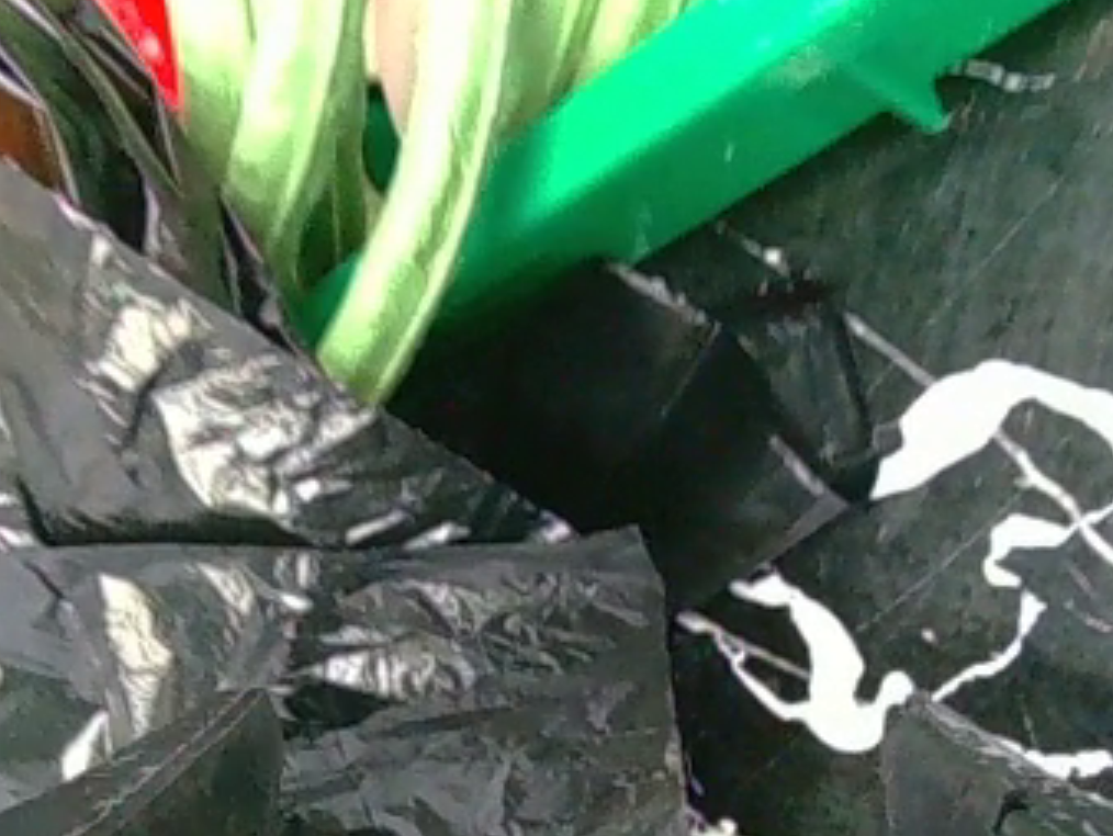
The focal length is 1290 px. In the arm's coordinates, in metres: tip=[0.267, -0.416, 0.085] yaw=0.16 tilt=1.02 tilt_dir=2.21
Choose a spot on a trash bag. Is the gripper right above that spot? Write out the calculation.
Trash bag: pixel (120, 515)
Going straight down, the gripper lands at: (844, 667)
Gap right in the image ≈ -0.048 m
Gap up in the image ≈ 0.023 m
Image right, in the arm's axes = (cos(yaw), sin(yaw)) = (cos(0.16), sin(0.16)) = (0.987, 0.159)
Image up, in the arm's axes = (-sin(yaw), cos(yaw)) = (-0.159, 0.987)
Move = gap right × image right + gap up × image up = -0.048 × (0.987, 0.159) + 0.023 × (-0.159, 0.987) = (-0.051, 0.015) m
New position = tip + move = (0.267, -0.416) + (-0.051, 0.015) = (0.216, -0.401) m
Distance to move = √((-0.051)² + 0.015²) = 0.053 m
Lined up (within 0.02 m)? 0.053 ≥ 0.02, so no
